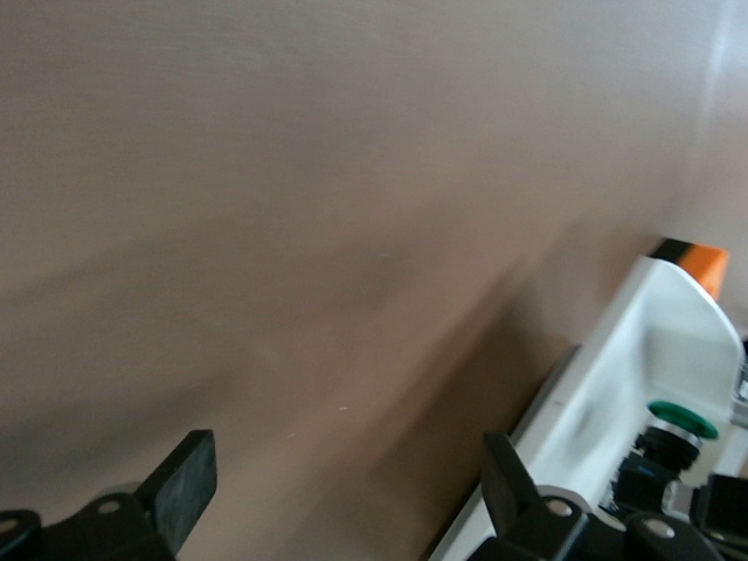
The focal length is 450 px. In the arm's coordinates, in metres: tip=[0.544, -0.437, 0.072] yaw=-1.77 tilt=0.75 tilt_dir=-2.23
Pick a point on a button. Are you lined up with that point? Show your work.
Button: at (684, 417)
Where the gripper would land if lowered straight down: (253, 367)
Gap right in the picture ≈ 0.336 m
Gap up in the picture ≈ -0.145 m
Picture right, in the arm's axes = (cos(yaw), sin(yaw)) = (cos(-1.77), sin(-1.77)) = (-0.198, -0.980)
Picture up, in the arm's axes = (-sin(yaw), cos(yaw)) = (0.980, -0.198)
Move = gap right × picture right + gap up × picture up = 0.336 × (-0.198, -0.980) + (-0.145) × (0.980, -0.198) = (-0.209, -0.301) m
New position = tip + move = (0.544, -0.437) + (-0.209, -0.301) = (0.335, -0.738) m
Length of the move = √((-0.209)² + (-0.301)²) = 0.366 m
Lined up (within 0.02 m)? 0.366 ≥ 0.02, so no
